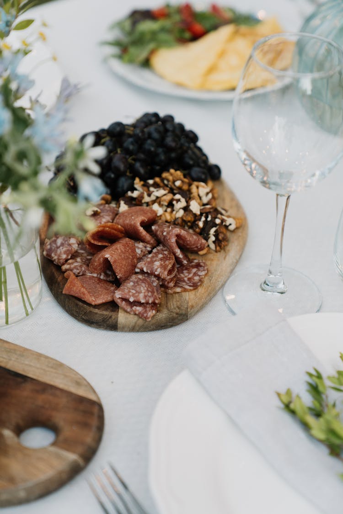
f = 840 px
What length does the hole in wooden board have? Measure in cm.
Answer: 2.5 centimeters.
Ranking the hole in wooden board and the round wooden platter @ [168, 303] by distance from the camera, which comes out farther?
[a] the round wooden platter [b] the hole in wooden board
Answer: [a] the round wooden platter
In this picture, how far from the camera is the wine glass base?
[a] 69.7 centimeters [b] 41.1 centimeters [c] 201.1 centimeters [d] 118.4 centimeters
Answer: [a] 69.7 centimeters
